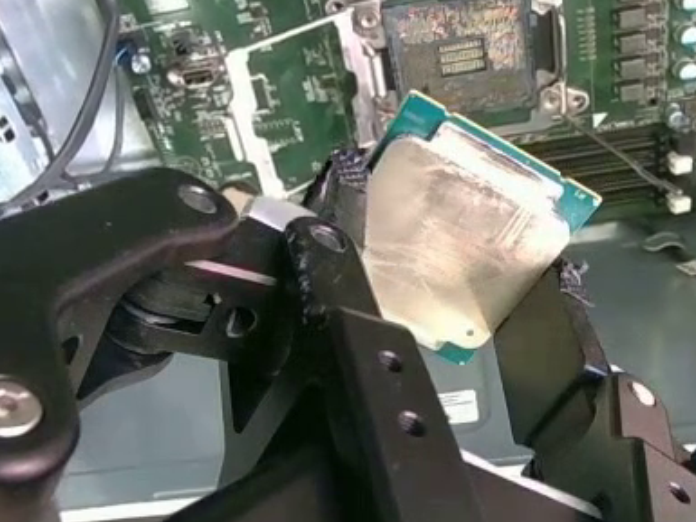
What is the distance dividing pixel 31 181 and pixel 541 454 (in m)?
0.206

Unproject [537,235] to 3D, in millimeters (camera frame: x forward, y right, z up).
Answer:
(142, 38, 5)

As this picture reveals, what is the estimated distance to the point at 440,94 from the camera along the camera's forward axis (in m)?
0.307

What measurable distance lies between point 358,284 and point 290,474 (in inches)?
1.51

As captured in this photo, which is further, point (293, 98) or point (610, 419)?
point (293, 98)

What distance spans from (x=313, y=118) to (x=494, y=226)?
195 millimetres

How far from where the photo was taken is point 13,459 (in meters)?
0.059

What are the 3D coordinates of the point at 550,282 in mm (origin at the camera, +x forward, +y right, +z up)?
(145, 42, -4)

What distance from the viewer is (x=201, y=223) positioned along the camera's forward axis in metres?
0.102

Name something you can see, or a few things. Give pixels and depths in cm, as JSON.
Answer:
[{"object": "socket", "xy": [456, 40], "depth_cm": 29.4}]

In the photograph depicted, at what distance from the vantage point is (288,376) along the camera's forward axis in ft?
0.315

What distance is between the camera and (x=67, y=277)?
8.0 centimetres

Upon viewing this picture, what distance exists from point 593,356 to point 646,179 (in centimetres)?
22.1

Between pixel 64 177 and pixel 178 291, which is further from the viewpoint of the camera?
pixel 64 177

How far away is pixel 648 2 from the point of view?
28.0cm

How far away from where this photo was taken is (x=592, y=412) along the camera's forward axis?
0.115m

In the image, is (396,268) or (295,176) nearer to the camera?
(396,268)

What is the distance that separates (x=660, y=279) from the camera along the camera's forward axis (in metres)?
0.302
